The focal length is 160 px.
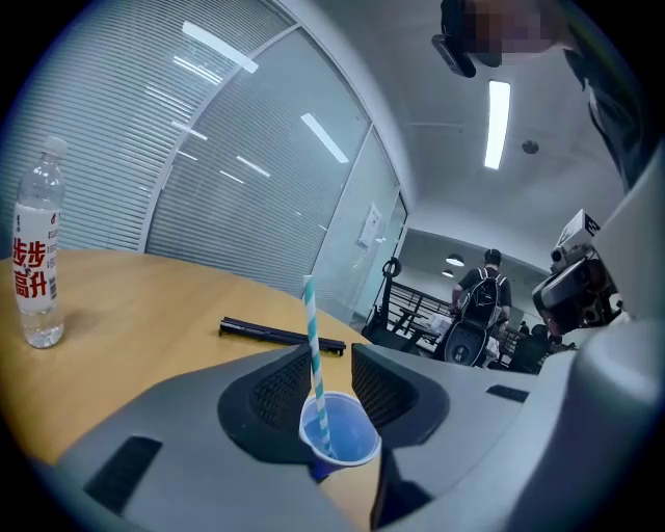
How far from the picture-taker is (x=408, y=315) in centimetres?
148.1

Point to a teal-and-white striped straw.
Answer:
(311,338)

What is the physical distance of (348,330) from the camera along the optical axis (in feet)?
1.68

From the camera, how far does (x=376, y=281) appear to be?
2503 millimetres

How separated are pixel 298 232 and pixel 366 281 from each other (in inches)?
54.77

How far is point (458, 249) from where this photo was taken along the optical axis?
13.179 ft

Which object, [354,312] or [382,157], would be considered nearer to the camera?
[382,157]

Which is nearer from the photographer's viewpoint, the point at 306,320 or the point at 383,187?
the point at 306,320

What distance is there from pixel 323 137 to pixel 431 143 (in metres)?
2.19

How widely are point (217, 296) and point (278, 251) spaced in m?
0.64

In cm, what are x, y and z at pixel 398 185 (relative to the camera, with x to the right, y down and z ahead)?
(96.2, -119.0, 204.2)

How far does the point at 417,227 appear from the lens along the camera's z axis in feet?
8.89

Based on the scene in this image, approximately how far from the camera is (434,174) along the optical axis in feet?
8.06

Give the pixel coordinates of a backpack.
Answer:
(482, 302)

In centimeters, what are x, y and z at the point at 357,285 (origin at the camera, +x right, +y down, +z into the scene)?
(32.9, 23.8, 200.0)

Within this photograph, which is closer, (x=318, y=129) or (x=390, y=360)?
(x=390, y=360)

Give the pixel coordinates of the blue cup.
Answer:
(349, 441)

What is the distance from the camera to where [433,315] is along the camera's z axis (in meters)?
1.95

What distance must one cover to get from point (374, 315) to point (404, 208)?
7.052ft

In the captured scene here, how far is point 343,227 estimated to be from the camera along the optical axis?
4.585 feet
